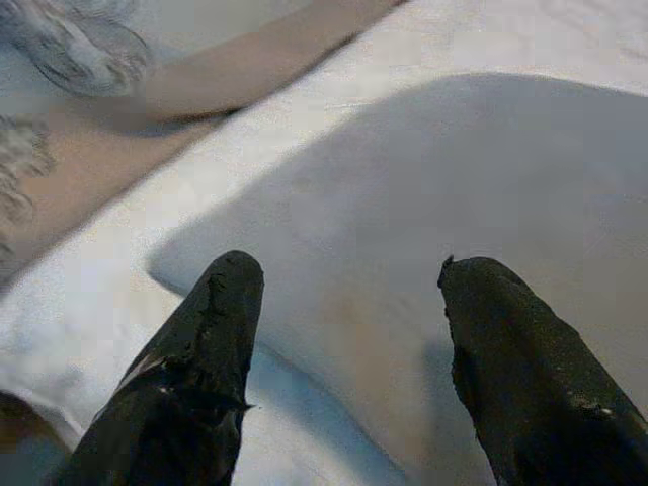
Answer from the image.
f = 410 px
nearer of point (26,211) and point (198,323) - Point (198,323).
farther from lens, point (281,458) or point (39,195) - Point (39,195).
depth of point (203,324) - 7.0 cm.
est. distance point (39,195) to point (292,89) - 30.3 cm.
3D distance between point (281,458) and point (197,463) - 17.0 cm.
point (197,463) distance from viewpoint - 6.3 cm.
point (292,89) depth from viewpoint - 51.2 cm.
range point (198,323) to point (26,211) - 32.8 cm.
